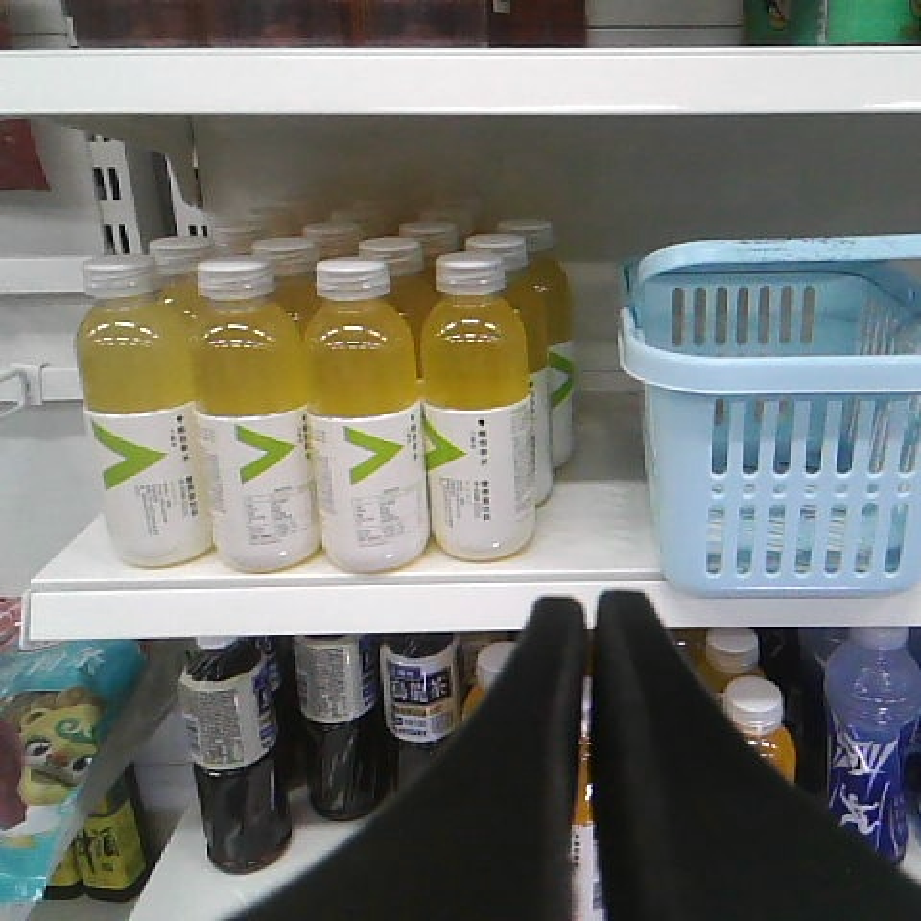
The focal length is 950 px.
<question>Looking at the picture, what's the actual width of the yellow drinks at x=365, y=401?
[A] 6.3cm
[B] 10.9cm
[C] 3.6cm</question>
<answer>A</answer>
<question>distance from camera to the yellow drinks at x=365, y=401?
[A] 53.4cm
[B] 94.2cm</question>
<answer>A</answer>
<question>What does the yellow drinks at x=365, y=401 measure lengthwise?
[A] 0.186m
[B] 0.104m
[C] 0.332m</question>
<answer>A</answer>
